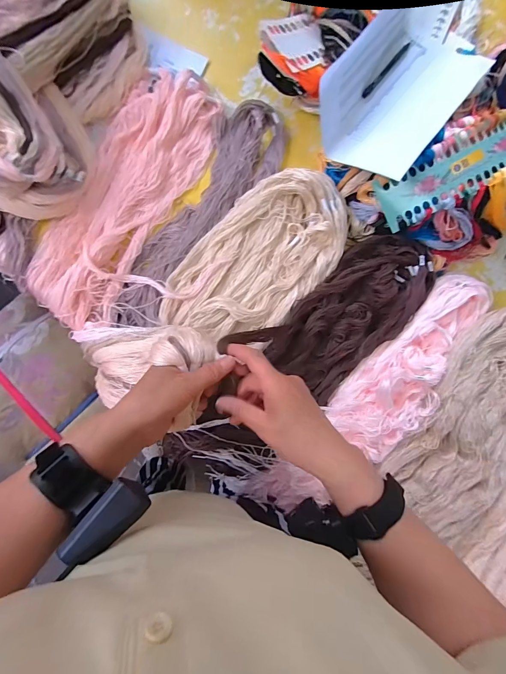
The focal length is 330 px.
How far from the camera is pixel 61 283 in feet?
1.579

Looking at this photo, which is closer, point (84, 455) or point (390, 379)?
point (84, 455)

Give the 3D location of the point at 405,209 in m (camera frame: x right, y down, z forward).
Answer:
(0.223, -0.186, 0.486)

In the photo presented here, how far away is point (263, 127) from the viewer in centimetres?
52.7

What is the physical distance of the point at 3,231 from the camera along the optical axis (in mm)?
473

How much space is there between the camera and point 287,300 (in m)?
0.505

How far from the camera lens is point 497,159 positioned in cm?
47.0

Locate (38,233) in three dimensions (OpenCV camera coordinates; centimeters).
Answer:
(-31.4, -15.1, 48.7)

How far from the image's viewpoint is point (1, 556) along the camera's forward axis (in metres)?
0.239

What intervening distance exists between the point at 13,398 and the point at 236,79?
0.698 meters

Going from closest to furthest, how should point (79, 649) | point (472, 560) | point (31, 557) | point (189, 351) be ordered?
point (79, 649) → point (31, 557) → point (189, 351) → point (472, 560)

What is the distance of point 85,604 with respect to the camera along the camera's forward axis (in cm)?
17.0

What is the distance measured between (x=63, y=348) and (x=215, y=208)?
43.7cm

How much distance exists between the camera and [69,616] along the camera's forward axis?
0.162 m

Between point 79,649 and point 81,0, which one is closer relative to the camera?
point 79,649

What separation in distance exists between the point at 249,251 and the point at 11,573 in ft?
1.420

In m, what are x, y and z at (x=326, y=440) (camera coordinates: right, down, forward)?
(0.068, 0.097, 0.311)

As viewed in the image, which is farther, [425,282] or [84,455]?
[425,282]

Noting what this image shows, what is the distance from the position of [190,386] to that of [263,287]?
9.01 inches

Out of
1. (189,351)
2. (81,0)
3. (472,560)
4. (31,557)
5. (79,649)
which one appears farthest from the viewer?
(472,560)

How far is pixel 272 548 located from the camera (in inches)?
9.46

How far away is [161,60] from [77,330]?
436mm

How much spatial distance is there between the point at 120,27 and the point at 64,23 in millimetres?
79
